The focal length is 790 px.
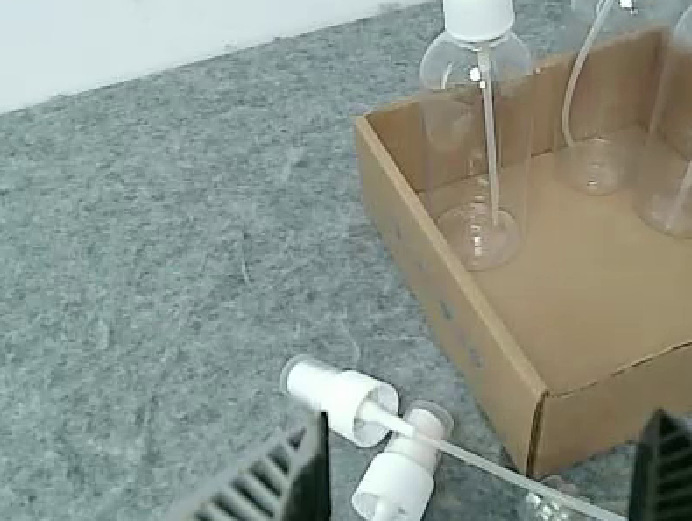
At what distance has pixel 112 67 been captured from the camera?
1.501ft

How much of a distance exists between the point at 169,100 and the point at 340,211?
0.127m

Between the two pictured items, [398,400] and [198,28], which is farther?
[198,28]

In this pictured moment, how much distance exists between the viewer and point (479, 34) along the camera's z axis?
0.804 feet

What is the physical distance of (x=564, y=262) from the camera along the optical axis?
32.6cm

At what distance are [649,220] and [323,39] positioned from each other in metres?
0.207

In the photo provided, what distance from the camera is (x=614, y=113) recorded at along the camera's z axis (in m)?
0.342

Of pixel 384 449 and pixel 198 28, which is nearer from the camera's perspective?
pixel 384 449

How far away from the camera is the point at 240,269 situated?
0.335m

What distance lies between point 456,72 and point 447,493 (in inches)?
5.44

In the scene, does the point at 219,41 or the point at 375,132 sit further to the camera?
the point at 219,41

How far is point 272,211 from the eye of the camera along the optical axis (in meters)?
0.357

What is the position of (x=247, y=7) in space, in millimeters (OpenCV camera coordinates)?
(-54, -140, 456)

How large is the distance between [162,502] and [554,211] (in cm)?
20.2

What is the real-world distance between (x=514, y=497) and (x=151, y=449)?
0.127m

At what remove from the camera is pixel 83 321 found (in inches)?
12.94

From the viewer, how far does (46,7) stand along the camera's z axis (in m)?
0.430

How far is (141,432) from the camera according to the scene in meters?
0.288

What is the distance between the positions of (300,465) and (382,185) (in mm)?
210

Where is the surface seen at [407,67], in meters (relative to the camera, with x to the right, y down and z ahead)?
(0.032, -0.100, 0.418)

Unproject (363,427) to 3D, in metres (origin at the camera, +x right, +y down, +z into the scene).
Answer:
(0.006, 0.055, 0.261)
